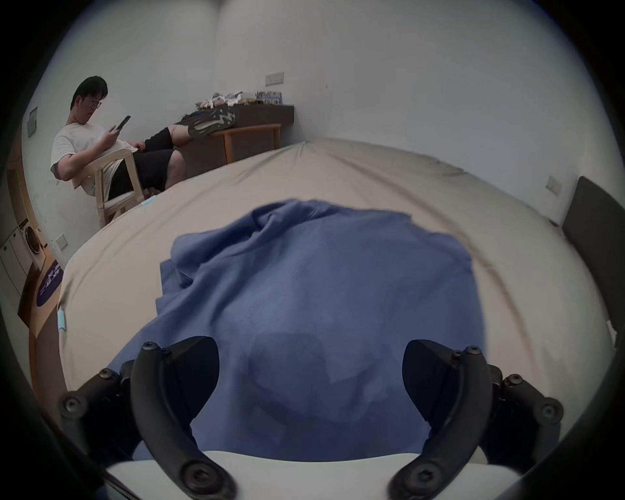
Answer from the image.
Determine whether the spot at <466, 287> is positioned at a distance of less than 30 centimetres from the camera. yes
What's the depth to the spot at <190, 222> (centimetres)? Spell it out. twenty-five centimetres
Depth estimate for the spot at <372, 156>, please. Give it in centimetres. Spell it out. sixty-eight centimetres
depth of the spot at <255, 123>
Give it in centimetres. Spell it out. eighty-eight centimetres
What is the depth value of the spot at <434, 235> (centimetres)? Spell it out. twenty-two centimetres
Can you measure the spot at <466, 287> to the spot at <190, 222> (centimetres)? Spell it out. thirty-eight centimetres
